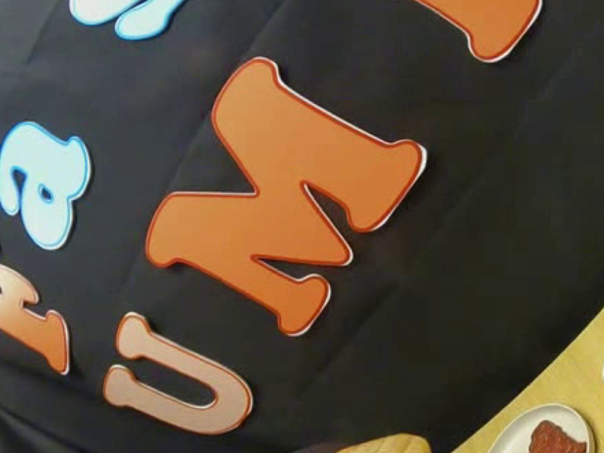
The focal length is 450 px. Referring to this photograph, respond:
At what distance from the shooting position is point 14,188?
2.298ft

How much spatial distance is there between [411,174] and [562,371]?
1.416 feet

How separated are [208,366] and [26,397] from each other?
0.639 m

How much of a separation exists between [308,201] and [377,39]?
10.71 inches

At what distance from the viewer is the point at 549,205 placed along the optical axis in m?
0.549

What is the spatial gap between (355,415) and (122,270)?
0.510 meters

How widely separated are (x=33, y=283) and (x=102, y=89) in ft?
1.493

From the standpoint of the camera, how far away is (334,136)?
1.894 ft

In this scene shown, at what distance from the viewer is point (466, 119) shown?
538mm

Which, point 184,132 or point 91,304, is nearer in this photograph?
point 184,132

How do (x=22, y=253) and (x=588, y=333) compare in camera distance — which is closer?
(x=588, y=333)

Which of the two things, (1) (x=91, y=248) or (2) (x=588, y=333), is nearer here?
(2) (x=588, y=333)

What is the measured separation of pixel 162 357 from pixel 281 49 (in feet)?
2.046

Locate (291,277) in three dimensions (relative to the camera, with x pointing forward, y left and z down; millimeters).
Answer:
(656, 17, 86)

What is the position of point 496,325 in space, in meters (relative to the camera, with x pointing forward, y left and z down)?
(0.622, -0.304, 0.172)

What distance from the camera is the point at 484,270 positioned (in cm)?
59.8

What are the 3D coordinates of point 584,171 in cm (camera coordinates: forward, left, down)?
(52.2, -39.1, -10.0)

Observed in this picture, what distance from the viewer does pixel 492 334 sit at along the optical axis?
2.060 ft

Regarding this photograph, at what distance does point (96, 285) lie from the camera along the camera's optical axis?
72.9 centimetres

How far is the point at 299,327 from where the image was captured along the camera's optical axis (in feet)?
2.238

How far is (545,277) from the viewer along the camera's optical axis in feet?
1.907
